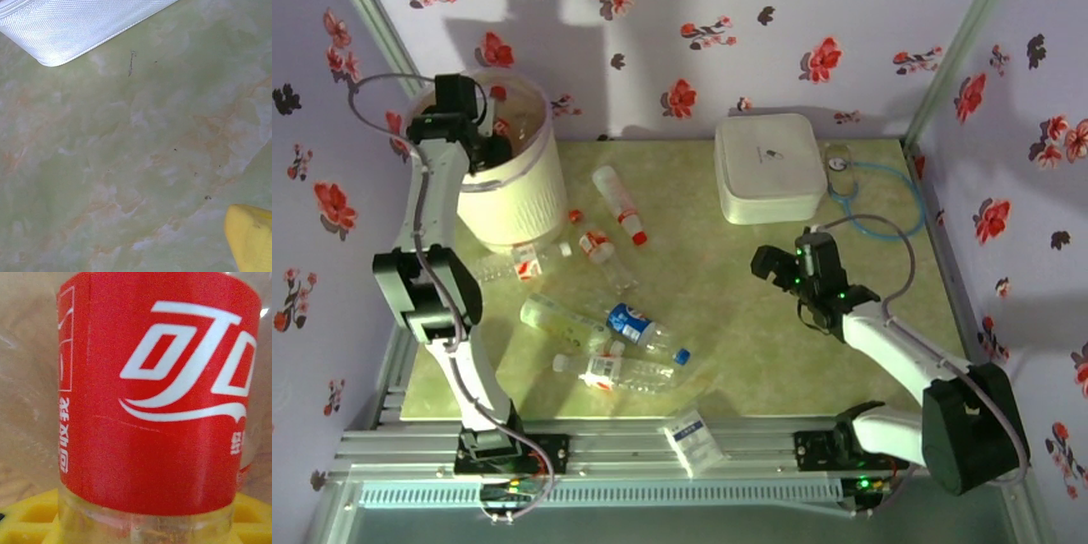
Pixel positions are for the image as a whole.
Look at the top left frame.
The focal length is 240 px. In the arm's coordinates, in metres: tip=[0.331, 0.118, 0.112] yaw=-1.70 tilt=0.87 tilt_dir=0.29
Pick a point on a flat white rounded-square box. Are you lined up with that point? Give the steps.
Flat white rounded-square box: at (76, 12)
Going straight down, the gripper lands at: (164, 214)
Gap right in the image ≈ -0.043 m
Gap up in the image ≈ 0.163 m
Image right, in the arm's axes = (cos(yaw), sin(yaw)) = (cos(-1.70), sin(-1.70)) = (-0.129, -0.992)
Image up, in the arm's axes = (-sin(yaw), cos(yaw)) = (0.992, -0.129)
Move = gap right × image right + gap up × image up = -0.043 × (-0.129, -0.992) + 0.163 × (0.992, -0.129) = (0.167, 0.022) m
Target = tip + move = (0.331, 0.118) + (0.167, 0.022) = (0.498, 0.140) m
Distance to move = √(0.167² + 0.022²) = 0.168 m
Lined up (within 0.02 m)? 0.168 ≥ 0.02, so no
